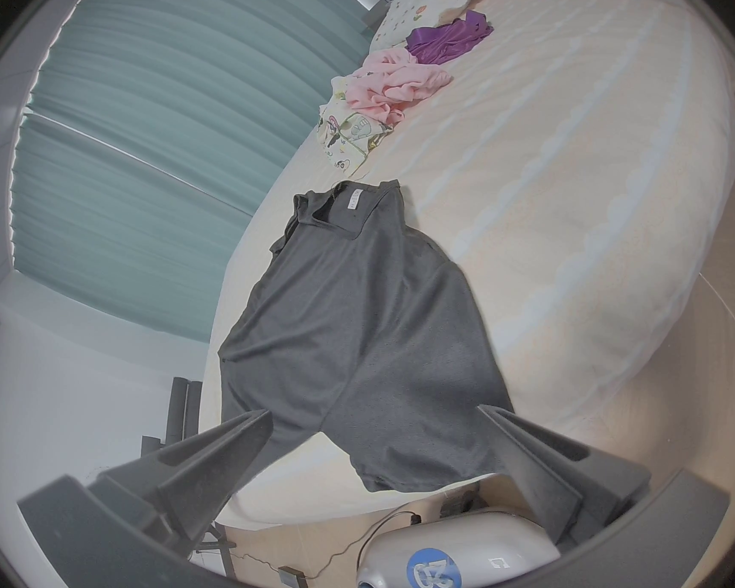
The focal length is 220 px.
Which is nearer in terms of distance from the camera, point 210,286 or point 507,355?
point 507,355

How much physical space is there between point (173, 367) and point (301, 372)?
2.434m

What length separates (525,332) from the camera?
113mm

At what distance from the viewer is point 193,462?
1.61 inches

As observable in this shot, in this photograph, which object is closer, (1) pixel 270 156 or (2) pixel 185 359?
(1) pixel 270 156

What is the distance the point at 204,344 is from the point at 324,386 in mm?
2639

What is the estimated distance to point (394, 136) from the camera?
0.316 metres

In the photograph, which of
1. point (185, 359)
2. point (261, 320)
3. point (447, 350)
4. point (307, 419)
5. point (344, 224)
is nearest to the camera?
point (447, 350)

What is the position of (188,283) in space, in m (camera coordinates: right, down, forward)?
(-1.664, -0.111, 1.710)

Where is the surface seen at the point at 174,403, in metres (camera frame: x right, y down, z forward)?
(-1.792, 0.992, 1.497)

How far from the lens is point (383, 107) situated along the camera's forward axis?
1.050 ft

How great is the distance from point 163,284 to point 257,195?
48.71 inches

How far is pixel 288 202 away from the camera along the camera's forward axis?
64.4 cm

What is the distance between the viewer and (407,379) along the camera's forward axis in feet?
0.495

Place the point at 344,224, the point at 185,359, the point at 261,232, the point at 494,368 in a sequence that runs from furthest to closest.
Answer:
the point at 185,359 > the point at 261,232 > the point at 344,224 > the point at 494,368

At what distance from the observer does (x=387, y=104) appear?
0.322 meters

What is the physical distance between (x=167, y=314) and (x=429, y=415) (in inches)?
103.21

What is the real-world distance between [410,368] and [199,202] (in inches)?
74.95

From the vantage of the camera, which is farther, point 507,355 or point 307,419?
point 307,419

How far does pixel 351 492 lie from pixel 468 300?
0.609 feet

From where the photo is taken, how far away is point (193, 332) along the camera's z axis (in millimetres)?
2047

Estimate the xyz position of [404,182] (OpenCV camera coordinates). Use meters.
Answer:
(0.045, -0.134, 0.250)

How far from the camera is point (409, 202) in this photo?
0.230 metres
